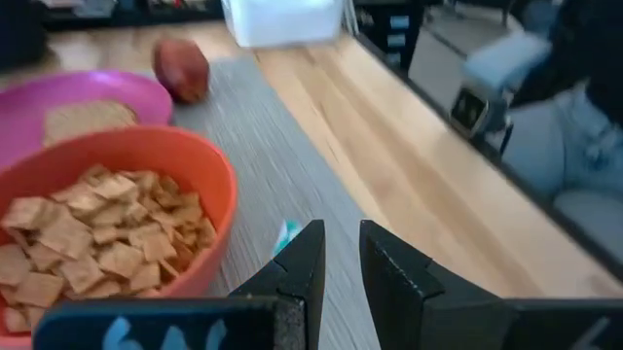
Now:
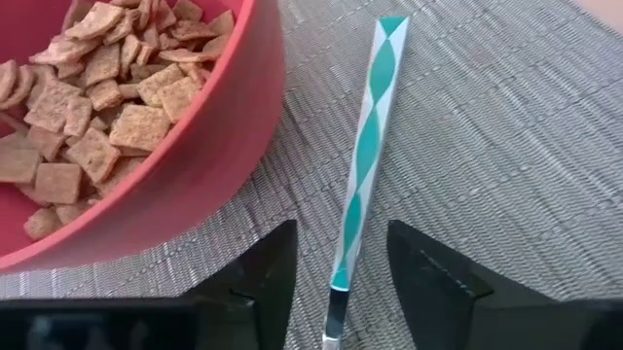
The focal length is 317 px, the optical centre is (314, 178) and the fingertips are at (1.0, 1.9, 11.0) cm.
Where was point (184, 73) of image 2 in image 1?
[163, 230]
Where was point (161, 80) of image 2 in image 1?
[147, 232]
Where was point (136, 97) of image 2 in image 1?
[125, 239]
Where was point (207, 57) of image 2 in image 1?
[179, 223]
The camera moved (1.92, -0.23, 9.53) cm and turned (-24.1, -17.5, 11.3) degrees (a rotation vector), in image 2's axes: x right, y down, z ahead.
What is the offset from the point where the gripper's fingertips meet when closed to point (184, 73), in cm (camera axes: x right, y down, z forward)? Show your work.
Same point in image 1: (163, 230)
Lens distortion: small
Without the rotation = (163, 230) rotated by (24.1, 17.5, -11.3) degrees = (269, 113)
Shift in x = 269 - 184 = 85 px
Pixels from centre = 269 - 314 = -45 px
Depth = (focal length * move right - pixels from centre * move ahead) / shift = (317 * 1.92 - (-45) * 9.53) / 85 = (608.64 - (-428.85)) / 85 = 1037.49 / 85 = 12.2 cm
Right of the camera = (x - centre x) * depth / focal length = (184 - 314) * 12.2 / 317 = -5.0 cm
Down from the camera = (y - centre y) * depth / focal length = (73 - 178) * 12.2 / 317 = -4.0 cm
From the fingertips = (right, down, depth) - fingertips = (-5.0, -4.0, 12.2) - (1.0, 1.9, 11.0) = (-6.0, -5.9, 1.2) cm
Between the fingers? no
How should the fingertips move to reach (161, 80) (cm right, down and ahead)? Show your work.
Same point in image 1: (147, 232)
Lens distortion: small
Without the rotation = (147, 232) rotated by (24.1, 17.5, -11.3) degrees = (256, 118)
Shift in x = 256 - 161 = 95 px
Pixels from centre = 256 - 314 = -58 px
Depth = (focal length * move right - pixels from centre * move ahead) / shift = (317 * 1.92 - (-58) * 9.53) / 95 = (608.64 - (-552.74)) / 95 = 1161.38 / 95 = 12.2 cm
Right of the camera = (x - centre x) * depth / focal length = (161 - 314) * 12.2 / 317 = -5.9 cm
Down from the camera = (y - centre y) * depth / focal length = (80 - 178) * 12.2 / 317 = -3.8 cm
From the fingertips = (right, down, depth) - fingertips = (-5.9, -3.8, 12.2) - (1.0, 1.9, 11.0) = (-6.9, -5.7, 1.2) cm
Between the fingers? no
